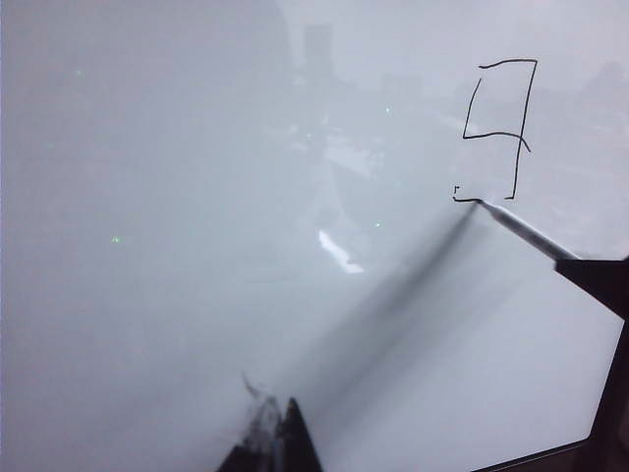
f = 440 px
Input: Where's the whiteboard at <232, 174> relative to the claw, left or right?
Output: Easy: left.
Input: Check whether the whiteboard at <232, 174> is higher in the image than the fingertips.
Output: Yes.
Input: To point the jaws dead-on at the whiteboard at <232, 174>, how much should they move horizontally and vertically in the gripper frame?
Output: Shift 6.4 cm left and 4.6 cm down.
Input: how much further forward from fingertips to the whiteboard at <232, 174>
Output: About 26.2 cm along the axis.
